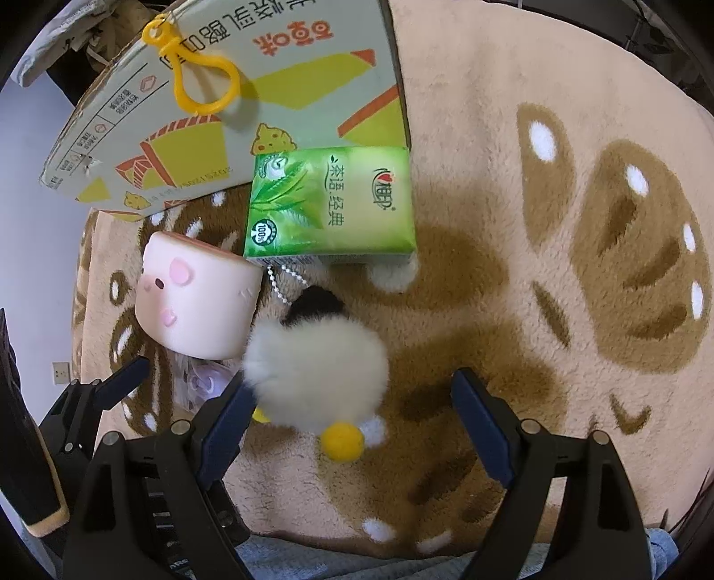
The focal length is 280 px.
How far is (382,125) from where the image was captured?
10.3 cm

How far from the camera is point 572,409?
10.2cm

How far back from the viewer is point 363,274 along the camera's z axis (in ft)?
0.448

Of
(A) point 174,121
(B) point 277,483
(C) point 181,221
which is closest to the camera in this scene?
(A) point 174,121

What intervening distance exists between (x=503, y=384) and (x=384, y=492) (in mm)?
87

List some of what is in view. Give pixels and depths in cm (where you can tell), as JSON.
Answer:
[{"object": "green tissue pack", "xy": [330, 205], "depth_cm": 10.9}, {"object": "yellow plastic clip", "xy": [201, 76]}, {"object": "black tuft", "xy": [315, 303], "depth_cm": 12.9}]

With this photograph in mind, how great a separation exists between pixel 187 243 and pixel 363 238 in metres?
0.079

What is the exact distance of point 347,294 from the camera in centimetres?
13.7

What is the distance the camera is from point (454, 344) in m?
0.121

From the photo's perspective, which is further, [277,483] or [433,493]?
[277,483]

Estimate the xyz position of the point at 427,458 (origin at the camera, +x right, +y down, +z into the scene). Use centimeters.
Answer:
(3.7, 8.3, 12.0)

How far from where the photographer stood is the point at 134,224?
18.3 centimetres

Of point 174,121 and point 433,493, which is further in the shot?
point 433,493

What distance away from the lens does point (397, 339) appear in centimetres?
12.9

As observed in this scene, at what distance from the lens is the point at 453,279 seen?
0.407 ft

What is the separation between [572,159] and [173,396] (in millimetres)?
315

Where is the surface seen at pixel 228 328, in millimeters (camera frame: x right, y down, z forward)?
(-60, 15, 121)

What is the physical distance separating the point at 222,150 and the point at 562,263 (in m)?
0.180
